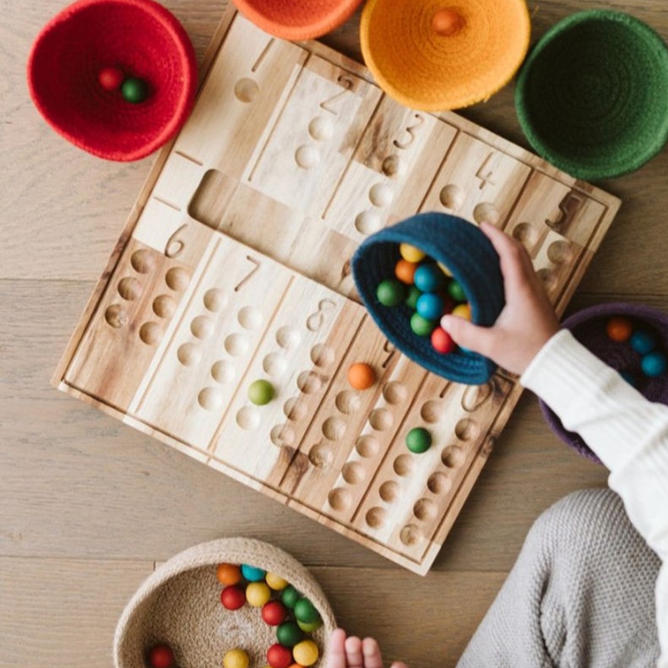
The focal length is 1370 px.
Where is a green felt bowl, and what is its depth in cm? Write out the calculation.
Location: (598, 94)
Edge pixels: (564, 170), (633, 18)
Size in pixels = sqrt((633 - 564)^2 + (170 - 18)^2) = 167 px
Physical size ≈ 13.9 cm
Distance from the camera = focal length * physical size / size in pixels = 1370 * 13.9 / 167 = 114.0 cm
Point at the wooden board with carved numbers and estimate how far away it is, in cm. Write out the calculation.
Location: (294, 290)
Edge pixels: (306, 513), (319, 45)
Size in pixels = sqrt((319 - 306)^2 + (513 - 45)^2) = 468 px
Physical size ≈ 40.3 cm
Distance from the camera = focal length * physical size / size in pixels = 1370 * 40.3 / 468 = 118.0 cm
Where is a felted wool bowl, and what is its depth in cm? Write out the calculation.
Location: (125, 50)
Edge pixels: (47, 24), (181, 126)
Size in pixels = sqrt((181 - 47)^2 + (126 - 24)^2) = 168 px
Physical size ≈ 14.1 cm
Distance from the camera = focal length * physical size / size in pixels = 1370 * 14.1 / 168 = 115.0 cm
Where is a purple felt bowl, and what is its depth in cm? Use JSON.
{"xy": [628, 360], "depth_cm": 117.3}
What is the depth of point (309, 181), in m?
1.173
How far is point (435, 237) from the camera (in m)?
1.013
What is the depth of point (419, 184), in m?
1.163
